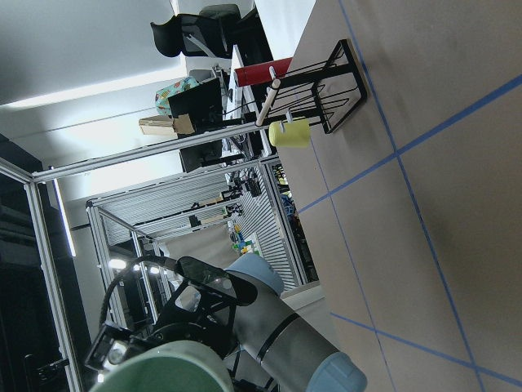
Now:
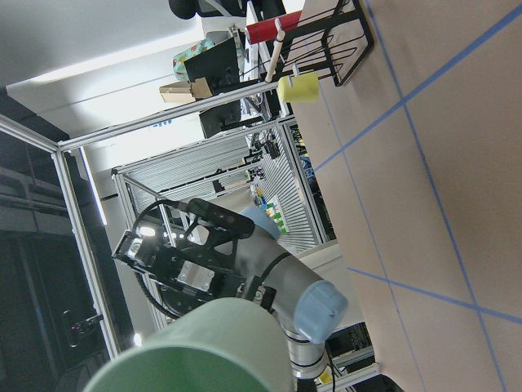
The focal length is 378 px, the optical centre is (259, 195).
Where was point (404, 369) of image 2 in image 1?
out of view
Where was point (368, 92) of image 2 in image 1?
[359, 141]
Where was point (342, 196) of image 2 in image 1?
[328, 240]
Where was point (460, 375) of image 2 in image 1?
out of view
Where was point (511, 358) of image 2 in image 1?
out of view
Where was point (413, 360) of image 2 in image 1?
out of view
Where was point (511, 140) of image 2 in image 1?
out of view
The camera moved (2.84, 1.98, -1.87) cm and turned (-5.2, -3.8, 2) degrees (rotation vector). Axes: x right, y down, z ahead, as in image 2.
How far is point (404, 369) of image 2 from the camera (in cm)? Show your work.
In image 1: out of view, so can't triangulate
Depth ≈ 94.3 cm
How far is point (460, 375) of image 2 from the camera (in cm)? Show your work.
In image 1: out of view, so can't triangulate
Depth ≈ 69.9 cm
